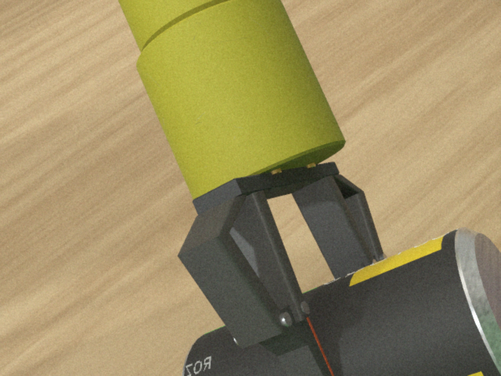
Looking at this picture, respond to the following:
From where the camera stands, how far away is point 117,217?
439 mm

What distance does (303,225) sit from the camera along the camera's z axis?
1.433 ft

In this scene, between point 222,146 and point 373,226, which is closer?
point 222,146

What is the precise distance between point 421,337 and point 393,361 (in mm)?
12

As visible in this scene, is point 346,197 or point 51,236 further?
point 51,236

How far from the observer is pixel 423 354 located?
23.8 cm

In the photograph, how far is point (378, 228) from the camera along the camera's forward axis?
436mm

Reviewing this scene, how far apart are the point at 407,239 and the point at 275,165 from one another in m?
0.192

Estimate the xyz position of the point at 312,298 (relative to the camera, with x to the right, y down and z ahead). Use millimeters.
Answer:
(22, 40, 275)

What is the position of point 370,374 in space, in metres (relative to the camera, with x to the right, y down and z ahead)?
(0.039, 0.060, 0.246)

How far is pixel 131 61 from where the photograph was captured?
513mm

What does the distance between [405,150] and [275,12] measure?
0.701 ft

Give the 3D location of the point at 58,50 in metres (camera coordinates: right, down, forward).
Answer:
(-0.131, -0.093, 0.519)

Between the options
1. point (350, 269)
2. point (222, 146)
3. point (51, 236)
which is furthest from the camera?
point (51, 236)

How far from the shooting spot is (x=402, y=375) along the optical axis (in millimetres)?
241

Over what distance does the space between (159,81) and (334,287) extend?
0.097m

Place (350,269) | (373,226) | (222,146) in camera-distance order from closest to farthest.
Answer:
1. (222,146)
2. (350,269)
3. (373,226)

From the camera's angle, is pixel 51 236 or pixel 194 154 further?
pixel 51 236

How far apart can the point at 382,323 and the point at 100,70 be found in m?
0.322

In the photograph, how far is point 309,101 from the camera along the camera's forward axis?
0.272 m

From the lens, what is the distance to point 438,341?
236 mm

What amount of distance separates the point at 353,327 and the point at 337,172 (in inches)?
3.57

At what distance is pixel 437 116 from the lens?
48.6cm
